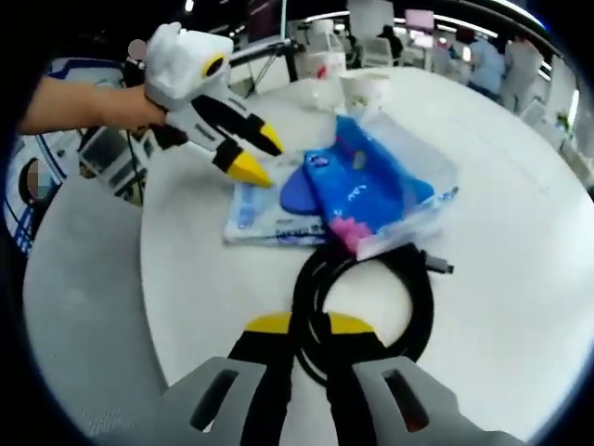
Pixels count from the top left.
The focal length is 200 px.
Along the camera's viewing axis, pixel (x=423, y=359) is 94mm out.
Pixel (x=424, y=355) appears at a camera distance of 96mm.
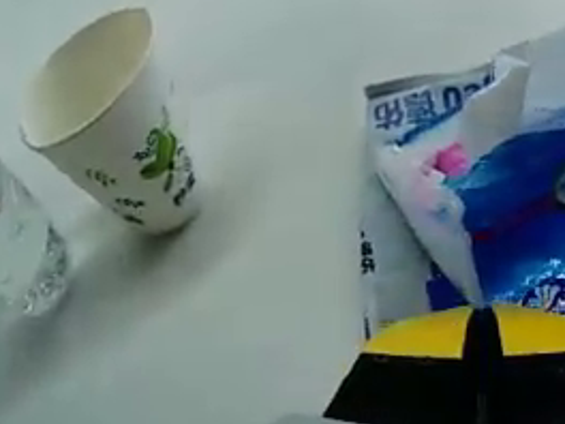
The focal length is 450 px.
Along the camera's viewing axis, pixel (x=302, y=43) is 261mm out.
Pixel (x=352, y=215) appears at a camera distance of 194mm.
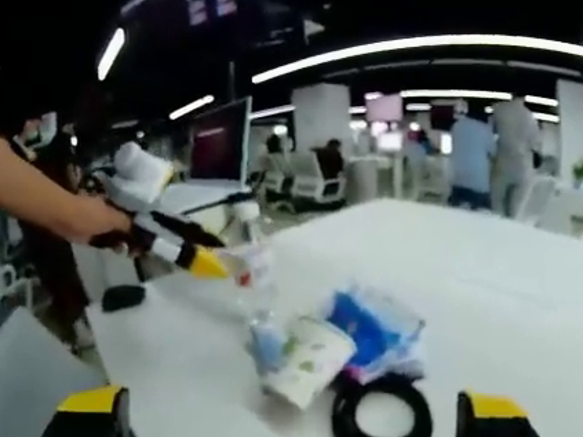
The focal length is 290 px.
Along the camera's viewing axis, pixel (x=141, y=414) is 242mm out.
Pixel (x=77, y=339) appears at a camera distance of 1445mm.
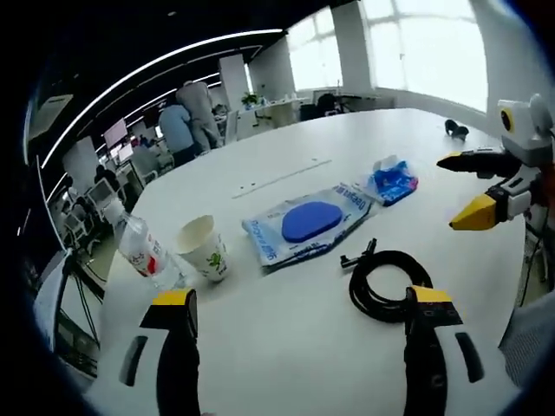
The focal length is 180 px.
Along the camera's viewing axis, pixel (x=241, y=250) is 298mm out.
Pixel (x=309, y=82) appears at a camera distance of 3236mm.
